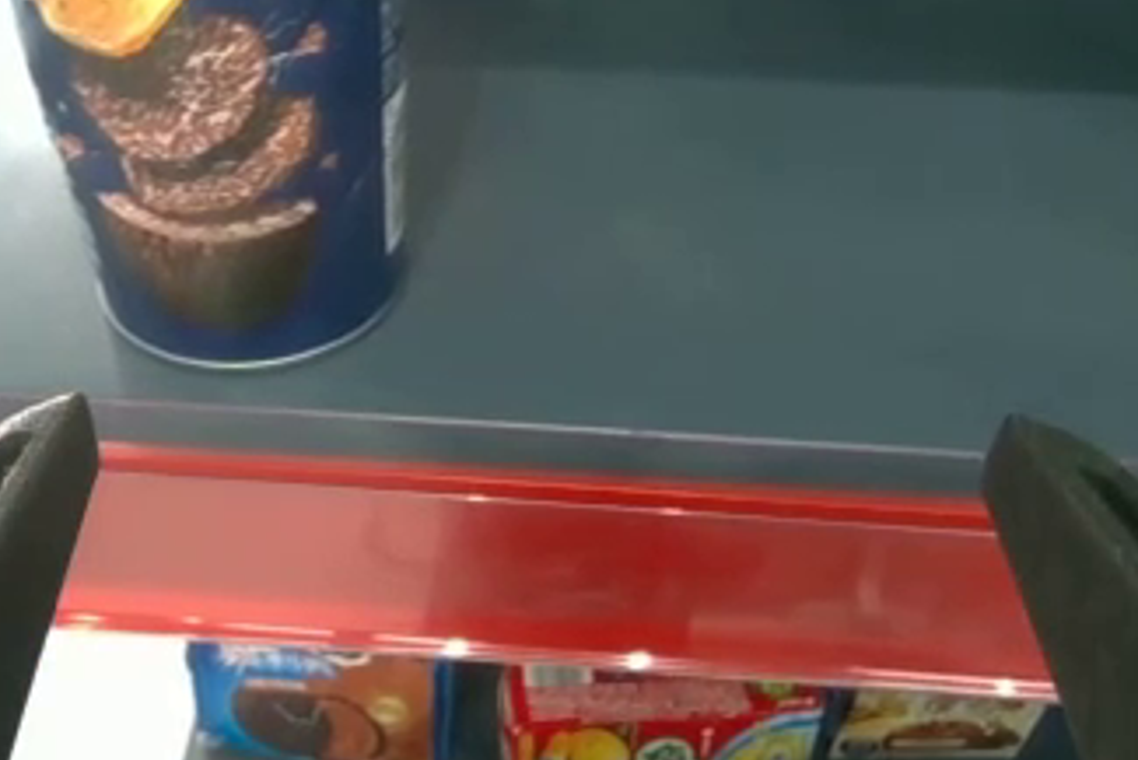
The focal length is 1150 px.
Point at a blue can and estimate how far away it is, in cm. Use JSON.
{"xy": [218, 96], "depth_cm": 18.4}
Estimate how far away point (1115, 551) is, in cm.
10.2
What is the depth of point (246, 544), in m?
0.221
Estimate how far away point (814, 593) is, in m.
0.214
